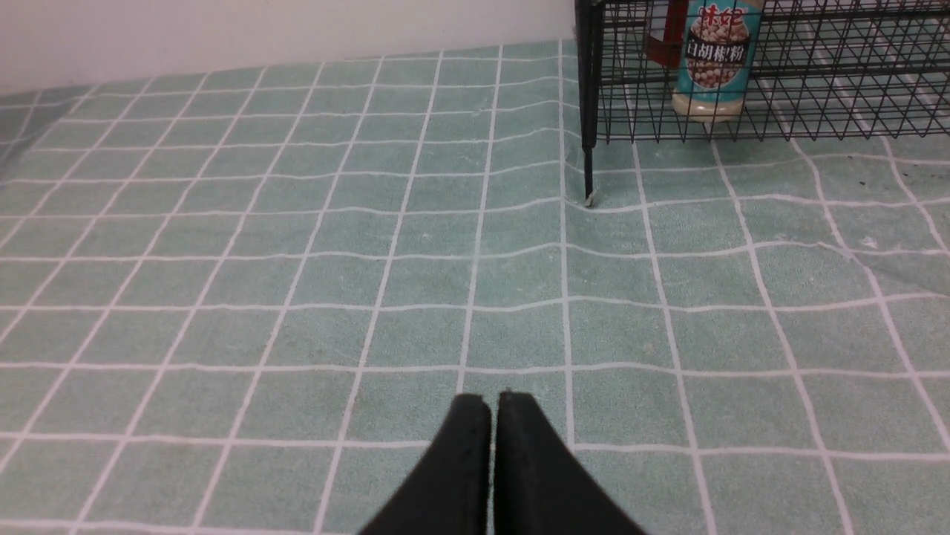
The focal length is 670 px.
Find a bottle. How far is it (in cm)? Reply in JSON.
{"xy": [721, 34], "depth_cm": 37.3}
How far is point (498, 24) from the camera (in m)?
0.542
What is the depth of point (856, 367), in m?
0.286
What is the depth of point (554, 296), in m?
0.327
